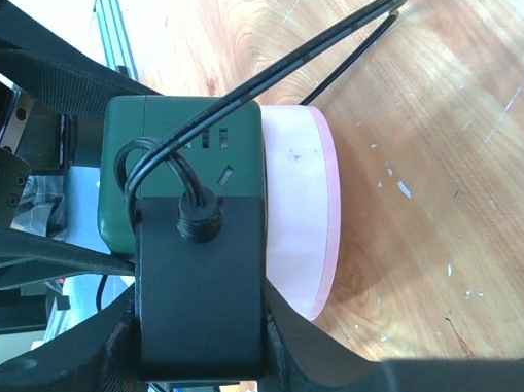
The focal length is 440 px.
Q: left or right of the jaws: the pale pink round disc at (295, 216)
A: right
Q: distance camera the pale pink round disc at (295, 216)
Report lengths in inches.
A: 6.3
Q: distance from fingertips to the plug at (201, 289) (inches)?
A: 1.8
